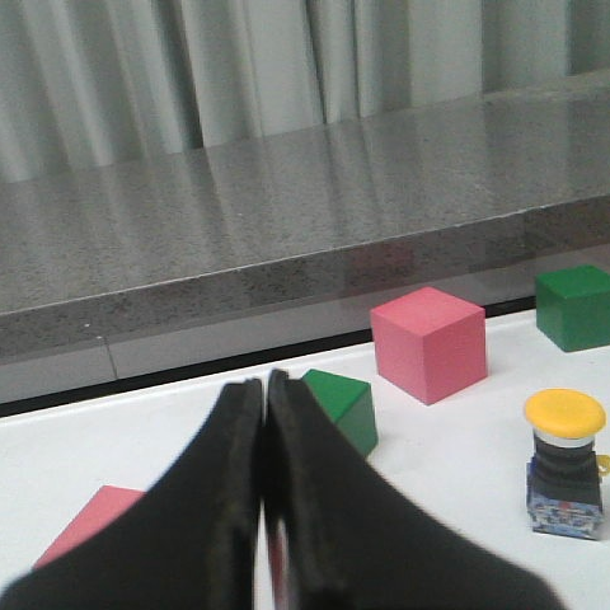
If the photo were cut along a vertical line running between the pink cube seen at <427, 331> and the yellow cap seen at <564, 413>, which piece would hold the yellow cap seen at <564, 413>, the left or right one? right
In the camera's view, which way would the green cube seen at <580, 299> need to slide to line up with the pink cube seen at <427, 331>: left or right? left
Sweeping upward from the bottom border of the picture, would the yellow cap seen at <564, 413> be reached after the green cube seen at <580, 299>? no
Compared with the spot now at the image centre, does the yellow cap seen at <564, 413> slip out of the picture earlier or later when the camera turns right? later
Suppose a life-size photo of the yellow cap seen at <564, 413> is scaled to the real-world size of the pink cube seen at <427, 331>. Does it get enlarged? yes
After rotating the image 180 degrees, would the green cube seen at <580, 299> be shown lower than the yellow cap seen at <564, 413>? yes
